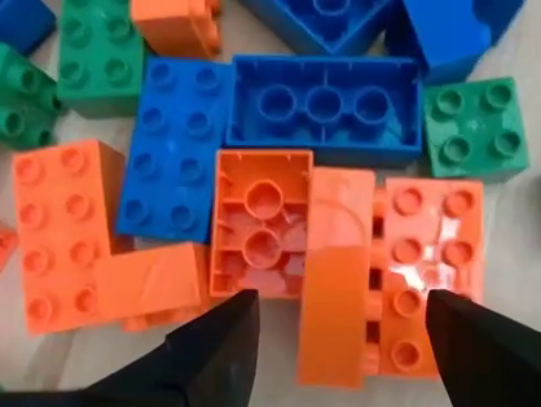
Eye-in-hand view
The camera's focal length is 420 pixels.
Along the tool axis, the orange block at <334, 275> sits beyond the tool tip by 13 mm.
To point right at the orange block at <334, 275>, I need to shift 3 mm left and 3 mm up.
